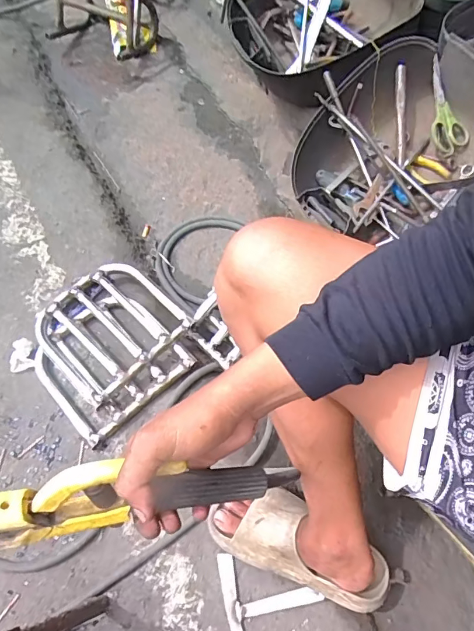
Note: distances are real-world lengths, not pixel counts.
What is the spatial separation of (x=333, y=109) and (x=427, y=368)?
0.63 m

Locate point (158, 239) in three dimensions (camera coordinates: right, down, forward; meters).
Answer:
(-0.187, -0.181, 1.066)

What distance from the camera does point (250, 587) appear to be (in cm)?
64.9

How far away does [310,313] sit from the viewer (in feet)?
1.12

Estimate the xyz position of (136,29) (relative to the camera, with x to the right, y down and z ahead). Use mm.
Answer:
(-287, -830, 1339)

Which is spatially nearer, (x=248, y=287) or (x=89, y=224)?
(x=248, y=287)

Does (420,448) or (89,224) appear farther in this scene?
(89,224)

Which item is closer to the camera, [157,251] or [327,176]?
[327,176]

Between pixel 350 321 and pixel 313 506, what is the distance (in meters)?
0.34

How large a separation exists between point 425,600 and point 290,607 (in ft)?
0.78

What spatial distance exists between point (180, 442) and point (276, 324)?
0.540 ft

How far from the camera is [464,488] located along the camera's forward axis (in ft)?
1.25

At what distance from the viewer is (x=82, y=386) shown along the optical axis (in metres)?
0.79

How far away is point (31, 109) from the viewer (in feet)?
3.99

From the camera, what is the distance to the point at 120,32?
4.459 ft

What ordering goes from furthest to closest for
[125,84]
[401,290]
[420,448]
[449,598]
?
[125,84], [449,598], [420,448], [401,290]

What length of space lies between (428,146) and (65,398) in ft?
2.83

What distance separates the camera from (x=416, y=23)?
849 millimetres

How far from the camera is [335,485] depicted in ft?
1.72

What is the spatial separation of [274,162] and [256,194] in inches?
3.83

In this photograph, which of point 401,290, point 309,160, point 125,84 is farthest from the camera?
point 125,84

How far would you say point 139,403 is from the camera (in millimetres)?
785

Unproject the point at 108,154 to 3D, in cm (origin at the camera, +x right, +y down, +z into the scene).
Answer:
(-33.9, -42.5, 120.3)
